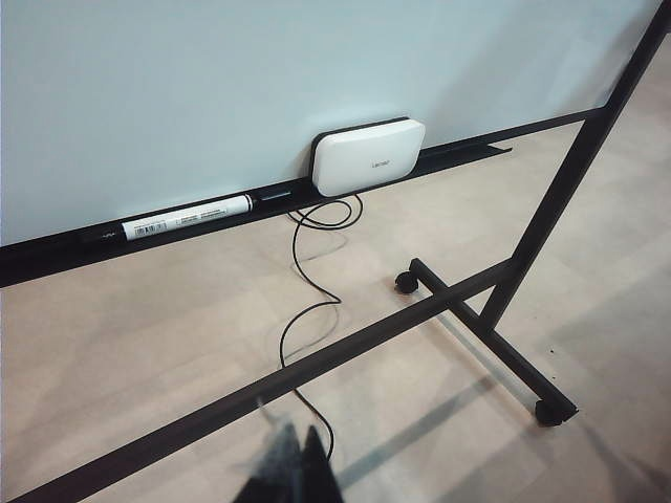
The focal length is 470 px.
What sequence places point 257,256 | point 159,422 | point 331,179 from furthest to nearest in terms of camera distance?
point 257,256
point 159,422
point 331,179

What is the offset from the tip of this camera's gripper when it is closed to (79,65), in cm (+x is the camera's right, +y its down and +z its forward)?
(-15.5, -15.4, 20.2)

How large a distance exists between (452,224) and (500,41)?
1123 mm

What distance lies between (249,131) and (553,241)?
1454 millimetres

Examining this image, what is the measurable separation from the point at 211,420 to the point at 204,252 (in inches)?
29.61

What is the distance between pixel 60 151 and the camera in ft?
1.06

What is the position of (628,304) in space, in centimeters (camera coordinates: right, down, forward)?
(85.0, 15.5, 143.3)

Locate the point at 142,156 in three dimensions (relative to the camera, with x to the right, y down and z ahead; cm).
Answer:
(-15.1, -7.2, 35.8)

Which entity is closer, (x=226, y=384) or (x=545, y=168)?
(x=226, y=384)

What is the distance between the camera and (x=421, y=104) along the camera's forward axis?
1.653ft

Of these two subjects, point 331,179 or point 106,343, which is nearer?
point 331,179

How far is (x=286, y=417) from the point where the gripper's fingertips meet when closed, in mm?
967

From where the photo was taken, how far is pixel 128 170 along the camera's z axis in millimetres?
358

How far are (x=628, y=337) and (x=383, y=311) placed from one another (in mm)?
691

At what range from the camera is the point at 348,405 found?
1.05 m

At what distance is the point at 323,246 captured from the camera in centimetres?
141.8

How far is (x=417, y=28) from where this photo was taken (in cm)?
43.6

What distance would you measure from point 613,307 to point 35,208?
148.8 cm

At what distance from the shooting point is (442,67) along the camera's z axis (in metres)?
0.49

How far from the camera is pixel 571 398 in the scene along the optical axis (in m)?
1.15

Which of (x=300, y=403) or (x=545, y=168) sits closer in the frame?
(x=300, y=403)

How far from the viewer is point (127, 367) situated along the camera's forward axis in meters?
1.04

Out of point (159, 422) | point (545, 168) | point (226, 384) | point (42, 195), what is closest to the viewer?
point (42, 195)

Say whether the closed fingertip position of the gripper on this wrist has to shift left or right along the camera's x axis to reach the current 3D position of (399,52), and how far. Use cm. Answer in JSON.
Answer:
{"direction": "right", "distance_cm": 6.1}

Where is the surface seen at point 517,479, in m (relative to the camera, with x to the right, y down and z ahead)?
(0.353, 0.463, 0.977)

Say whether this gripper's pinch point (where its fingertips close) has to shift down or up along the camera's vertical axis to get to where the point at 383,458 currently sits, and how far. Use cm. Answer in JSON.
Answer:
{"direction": "down", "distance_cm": 38.0}

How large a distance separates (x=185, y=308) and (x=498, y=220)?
43.24 inches
